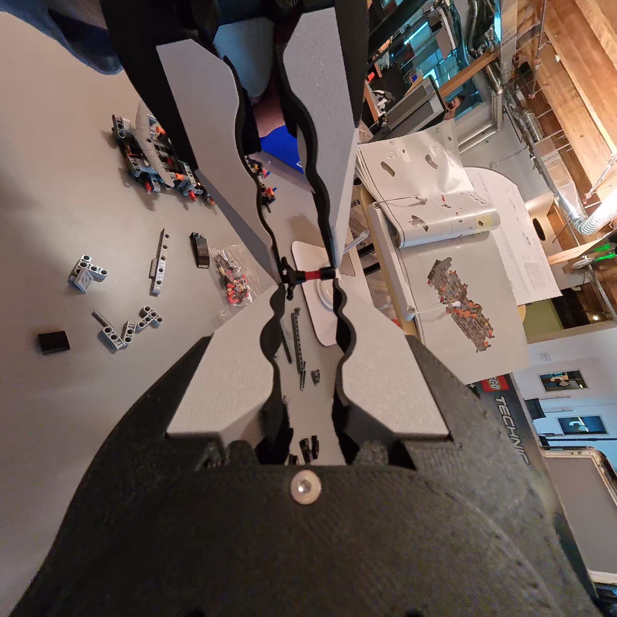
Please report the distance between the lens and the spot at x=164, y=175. It's about 30.4 cm away.
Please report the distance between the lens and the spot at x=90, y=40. It's about 15.4 cm away.
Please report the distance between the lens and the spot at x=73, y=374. It's about 21.7 cm away.
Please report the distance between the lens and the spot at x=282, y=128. It's about 50.6 cm away.
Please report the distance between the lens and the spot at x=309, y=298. It's about 51.7 cm away.
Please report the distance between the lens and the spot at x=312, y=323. It's about 50.0 cm away.
